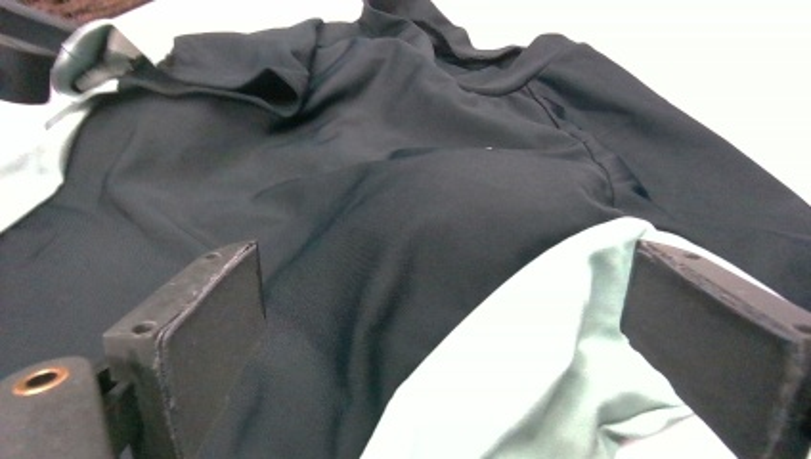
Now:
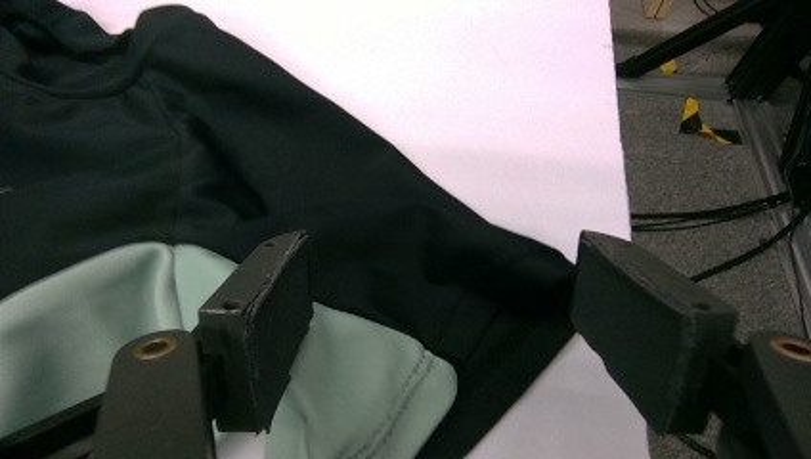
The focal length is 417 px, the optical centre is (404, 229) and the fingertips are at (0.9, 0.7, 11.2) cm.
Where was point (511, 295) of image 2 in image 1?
out of view
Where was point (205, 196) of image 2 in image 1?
[639, 194]
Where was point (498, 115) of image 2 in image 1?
out of view
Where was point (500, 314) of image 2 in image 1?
out of view
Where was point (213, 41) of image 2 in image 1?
[604, 68]
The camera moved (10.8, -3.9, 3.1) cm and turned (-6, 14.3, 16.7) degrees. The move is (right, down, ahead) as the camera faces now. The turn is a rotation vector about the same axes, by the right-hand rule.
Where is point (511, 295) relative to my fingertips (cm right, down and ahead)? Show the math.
In image 1: out of view, so can't triangulate
Estimated depth ≈ 12.9 cm
Right of the camera = (x − centre x) × depth ÷ focal length = (511 − 404) × 12.9 ÷ 417 = 3.3 cm
Down from the camera = (y − centre y) × depth ÷ focal length = (295 − 229) × 12.9 ÷ 417 = 2.0 cm
Offset = (right, down, depth) − fingertips = (3.3, 2.0, 12.9) − (0.9, 0.7, 11.2) = (2.4, 1.3, 1.7) cm
Would closing now pinch that exact spot? no
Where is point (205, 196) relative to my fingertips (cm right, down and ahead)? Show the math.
In image 1: (639, 194)
Lens distortion: small
Without the rotation = (639, 194) rotated by (6, -14.3, -16.7) degrees = (497, 108)
Shift in x = 497 − 205 = 292 px
Pixels from centre = 497 − 404 = 93 px
Depth = (focal length × move right − pixels from centre × move ahead) ÷ shift = (417 × 10.8 − 93 × 3.1) ÷ 292 = (4503.6 − 288.3) ÷ 292 = 4215.3 ÷ 292 = 14.4 cm
Right of the camera = (x − centre x) × depth ÷ focal length = (205 − 404) × 14.4 ÷ 417 = -6.9 cm
Down from the camera = (y − centre y) × depth ÷ focal length = (196 − 229) × 14.4 ÷ 417 = -1.1 cm
Offset = (right, down, depth) − fingertips = (-6.9, -1.1, 14.4) − (0.9, 0.7, 11.2) = (-7.8, -1.8, 3.2) cm
Would closing now pinch that exact spot? no
